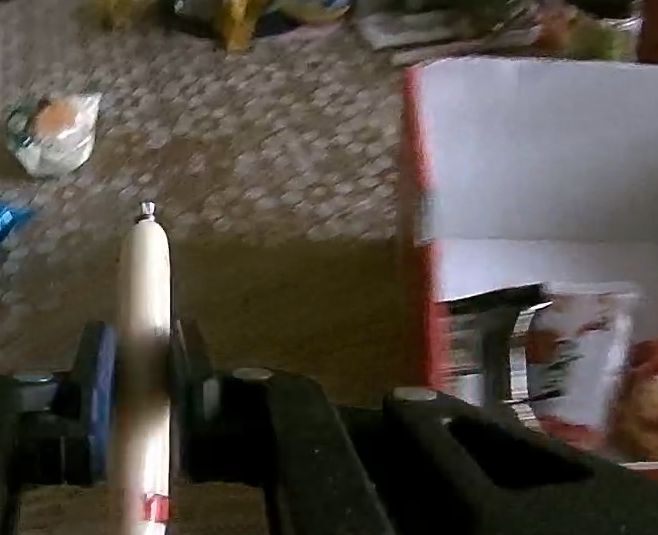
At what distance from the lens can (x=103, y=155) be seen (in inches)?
18.42

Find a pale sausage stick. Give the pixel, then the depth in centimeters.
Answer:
(145,295), 12.7 centimeters

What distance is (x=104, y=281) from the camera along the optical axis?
0.388 m

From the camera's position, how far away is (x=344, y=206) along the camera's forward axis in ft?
1.427

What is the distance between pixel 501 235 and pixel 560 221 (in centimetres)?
3.4

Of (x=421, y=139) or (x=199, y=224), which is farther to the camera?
(x=199, y=224)

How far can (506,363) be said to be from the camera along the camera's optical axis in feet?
0.967

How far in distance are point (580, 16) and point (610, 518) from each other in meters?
0.466

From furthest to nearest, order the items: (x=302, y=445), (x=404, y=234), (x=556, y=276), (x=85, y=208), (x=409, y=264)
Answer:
(x=85, y=208)
(x=556, y=276)
(x=404, y=234)
(x=409, y=264)
(x=302, y=445)

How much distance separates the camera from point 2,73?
54.2 cm

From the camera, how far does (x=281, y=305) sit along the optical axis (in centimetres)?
38.1

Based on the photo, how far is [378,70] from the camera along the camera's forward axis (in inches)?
21.32

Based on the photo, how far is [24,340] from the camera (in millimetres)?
356

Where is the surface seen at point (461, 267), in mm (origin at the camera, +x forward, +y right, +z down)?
(398, 71, 1)

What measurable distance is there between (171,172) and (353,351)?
176 millimetres

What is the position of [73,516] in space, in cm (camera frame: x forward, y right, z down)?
(28.6, -10.0, 10.6)

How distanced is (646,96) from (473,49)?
0.746 ft

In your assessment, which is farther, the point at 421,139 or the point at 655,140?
the point at 655,140

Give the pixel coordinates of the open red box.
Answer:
(433,215)
